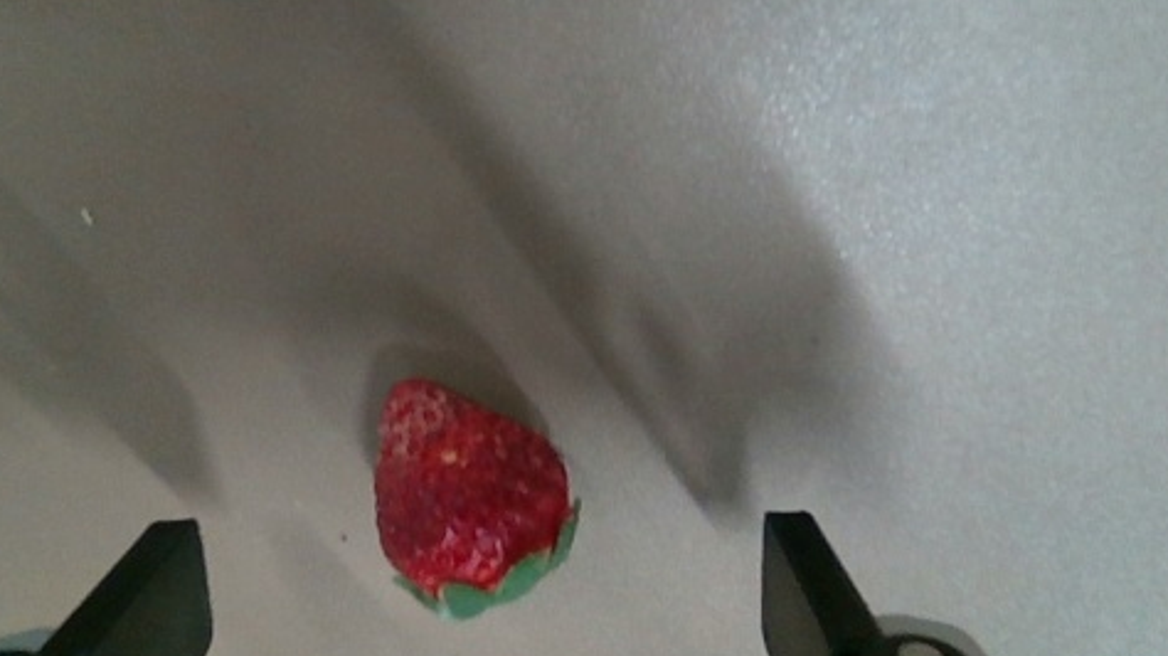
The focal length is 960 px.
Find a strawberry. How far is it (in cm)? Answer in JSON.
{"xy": [476, 516], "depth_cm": 14.5}
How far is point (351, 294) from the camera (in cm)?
15.0
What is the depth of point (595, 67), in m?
0.136
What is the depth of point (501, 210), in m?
0.144
